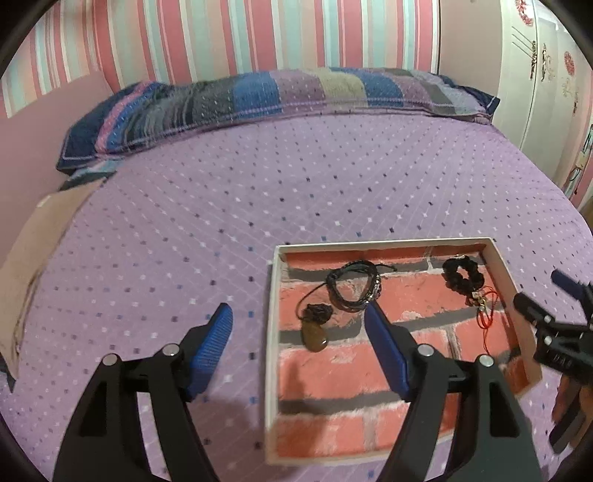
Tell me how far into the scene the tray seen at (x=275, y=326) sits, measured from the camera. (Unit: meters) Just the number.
0.227
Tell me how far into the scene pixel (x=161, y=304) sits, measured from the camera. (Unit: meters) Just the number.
0.274
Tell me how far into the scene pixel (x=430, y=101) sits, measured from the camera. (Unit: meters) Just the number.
0.734
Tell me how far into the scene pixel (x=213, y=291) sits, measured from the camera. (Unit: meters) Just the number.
0.283
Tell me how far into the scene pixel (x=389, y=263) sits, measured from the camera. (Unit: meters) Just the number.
0.290
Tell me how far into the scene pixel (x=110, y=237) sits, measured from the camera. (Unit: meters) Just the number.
0.372
